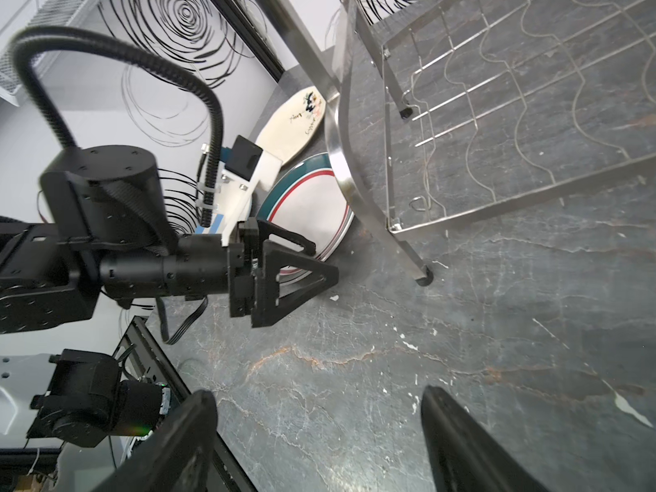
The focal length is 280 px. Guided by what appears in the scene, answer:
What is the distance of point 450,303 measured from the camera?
235 mm

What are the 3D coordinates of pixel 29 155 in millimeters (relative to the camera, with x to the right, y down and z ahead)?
(-550, -157, 482)

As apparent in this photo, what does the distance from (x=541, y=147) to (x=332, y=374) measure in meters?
0.271

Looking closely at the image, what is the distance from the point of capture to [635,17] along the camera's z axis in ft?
0.820

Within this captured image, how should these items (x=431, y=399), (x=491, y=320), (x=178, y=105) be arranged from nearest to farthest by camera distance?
(x=431, y=399), (x=491, y=320), (x=178, y=105)

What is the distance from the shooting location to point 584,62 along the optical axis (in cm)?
25.9

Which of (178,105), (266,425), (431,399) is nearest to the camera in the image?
(431,399)

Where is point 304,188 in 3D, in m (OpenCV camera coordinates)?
(-0.036, -0.082, 0.417)

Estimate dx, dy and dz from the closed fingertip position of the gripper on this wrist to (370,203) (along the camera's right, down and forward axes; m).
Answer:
(0.033, -0.077, 0.091)

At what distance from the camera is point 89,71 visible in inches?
20.86

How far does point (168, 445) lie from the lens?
6.6 centimetres

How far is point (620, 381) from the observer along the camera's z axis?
0.163 metres

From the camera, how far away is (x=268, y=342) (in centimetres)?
33.9

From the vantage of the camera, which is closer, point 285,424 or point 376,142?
point 285,424

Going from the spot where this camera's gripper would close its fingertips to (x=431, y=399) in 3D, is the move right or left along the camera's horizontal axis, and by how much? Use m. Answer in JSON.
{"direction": "right", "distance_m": 0.038}

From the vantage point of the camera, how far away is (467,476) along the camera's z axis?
6.9cm

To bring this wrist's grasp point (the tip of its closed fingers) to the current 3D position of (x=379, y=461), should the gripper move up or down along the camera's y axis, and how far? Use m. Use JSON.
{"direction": "down", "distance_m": 0.106}

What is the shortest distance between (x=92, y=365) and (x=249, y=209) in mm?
283

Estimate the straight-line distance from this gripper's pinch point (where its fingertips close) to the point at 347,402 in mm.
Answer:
176

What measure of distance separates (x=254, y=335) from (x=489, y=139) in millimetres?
344

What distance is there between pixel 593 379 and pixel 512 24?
363 mm

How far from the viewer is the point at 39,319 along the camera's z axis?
206mm

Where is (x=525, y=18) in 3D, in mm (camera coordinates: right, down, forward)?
(227, -245, 324)

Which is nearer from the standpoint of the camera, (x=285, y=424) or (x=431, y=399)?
(x=431, y=399)

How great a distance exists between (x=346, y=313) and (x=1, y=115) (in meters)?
0.670

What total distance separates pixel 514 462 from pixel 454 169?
0.896 ft

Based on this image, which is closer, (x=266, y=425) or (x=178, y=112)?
(x=266, y=425)
